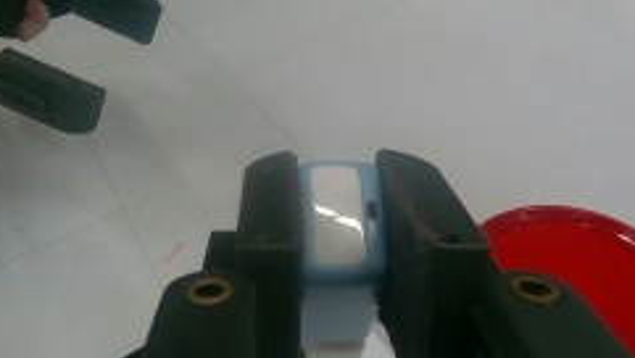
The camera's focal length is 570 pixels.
Which one's nearer, the point at (x=209, y=211) or the point at (x=588, y=22)? Answer in a sentence.
=> Of the point at (x=209, y=211) and the point at (x=588, y=22), the camera is closer to the point at (x=209, y=211).
Q: distance between the point at (x=412, y=261) and the point at (x=209, y=211) in cm? Answer in a sentence.
=> The distance from the point at (x=412, y=261) to the point at (x=209, y=211) is 19.7cm.
Is the point at (x=343, y=238) more remote from the camera than the point at (x=599, y=96)? Write 1 for yes and 0 for no.
=> 0
How far does the point at (x=425, y=80) lie from the point of view of this shot in cm? Answer in a sentence.
=> The point at (x=425, y=80) is at a depth of 32.7cm.
From this vantage point, how far off is the point at (x=412, y=261) in cm? Answer in a sentence.
=> The point at (x=412, y=261) appears at a camera distance of 7.8cm.
What is the true 3D distance from the point at (x=343, y=238) to the point at (x=588, y=22) in cm? Answer in a sentence.
=> Between the point at (x=343, y=238) and the point at (x=588, y=22), the distance is 32.9cm.
For this image, determine the depth of the point at (x=620, y=230). [cm] Answer in a sentence.
=> Along the camera's viewing axis, the point at (x=620, y=230) is 21.6cm out.
Measure the straight-line distance from the point at (x=599, y=96) to the point at (x=425, y=80). [cm] Answer in a sentence.
=> The straight-line distance between the point at (x=599, y=96) and the point at (x=425, y=80) is 8.9cm.
